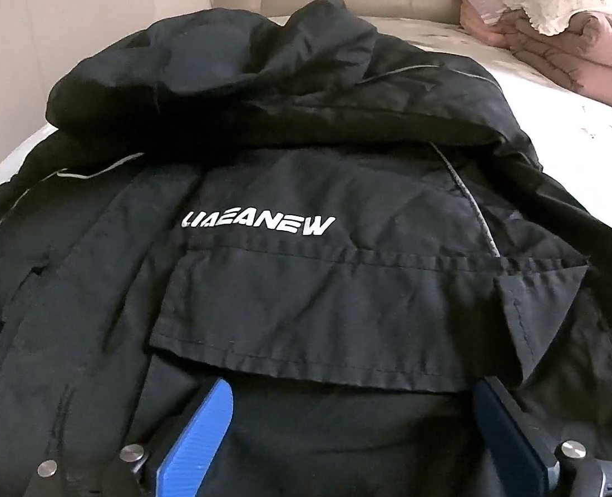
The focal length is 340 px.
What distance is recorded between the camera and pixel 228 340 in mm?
121

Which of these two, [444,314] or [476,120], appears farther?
[476,120]

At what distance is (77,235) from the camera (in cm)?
18.5

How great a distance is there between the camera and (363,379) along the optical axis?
109mm

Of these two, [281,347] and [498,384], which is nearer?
[498,384]

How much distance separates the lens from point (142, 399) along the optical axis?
0.343ft

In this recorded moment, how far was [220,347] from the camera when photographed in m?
0.119

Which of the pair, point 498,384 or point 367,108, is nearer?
point 498,384

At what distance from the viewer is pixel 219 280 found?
0.458 ft

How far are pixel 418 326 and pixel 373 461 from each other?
0.053 m

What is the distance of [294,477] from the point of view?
0.288 ft

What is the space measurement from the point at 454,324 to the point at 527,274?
0.140 feet

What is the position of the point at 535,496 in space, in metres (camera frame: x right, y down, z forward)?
(0.050, 0.055, 0.049)

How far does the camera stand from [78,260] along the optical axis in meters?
0.164

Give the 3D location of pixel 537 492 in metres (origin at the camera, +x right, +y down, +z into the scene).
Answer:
(0.050, 0.053, 0.049)

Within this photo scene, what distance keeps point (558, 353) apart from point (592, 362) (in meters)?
0.016

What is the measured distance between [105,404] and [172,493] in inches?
2.44

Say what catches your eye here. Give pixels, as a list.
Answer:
- cream pillow (582, 0)
